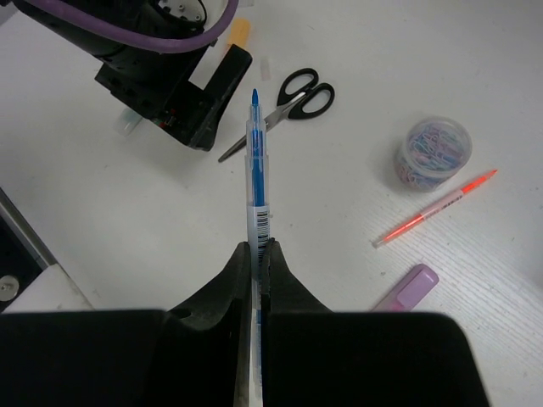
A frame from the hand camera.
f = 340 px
**Distance of the purple highlighter at <408, 287> relative to the blue pen at <257, 161>? Reply in plain English.**
Taking depth into account, the blue pen at <257, 161> and the purple highlighter at <408, 287> are 24.1 centimetres apart.

**Estimate depth: the purple highlighter at <408, 287>. Reply in plain English.**
Seen from the camera, the purple highlighter at <408, 287> lies at a depth of 31.2 centimetres.

**Is the distance from the camera to the blue pen at <257, 161> greater than the distance to the thin orange-red pen at <433, 209>? Answer yes or no.**
No

**Estimate depth: the scissors at <293, 99>. Reply in plain English.**
The estimated depth of the scissors at <293, 99> from the camera is 39.5 centimetres.

**Range to pixel <56, 134>? Reply in plain English.**
Seen from the camera, pixel <56, 134> lies at a depth of 43.9 centimetres.

**Find the distance between pixel <472, 183> and the camera. Reply in plain English.**
Looking through the camera, pixel <472, 183> is about 34.0 centimetres away.

